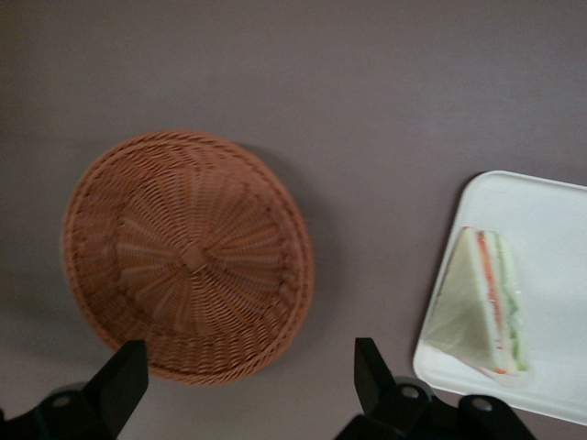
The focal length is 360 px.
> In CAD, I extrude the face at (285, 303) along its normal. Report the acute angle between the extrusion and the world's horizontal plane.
34°
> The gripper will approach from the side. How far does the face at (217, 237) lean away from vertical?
87°
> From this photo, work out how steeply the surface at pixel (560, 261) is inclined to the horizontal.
0°
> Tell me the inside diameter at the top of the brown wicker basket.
27.2 centimeters
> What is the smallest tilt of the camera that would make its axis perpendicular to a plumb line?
76°
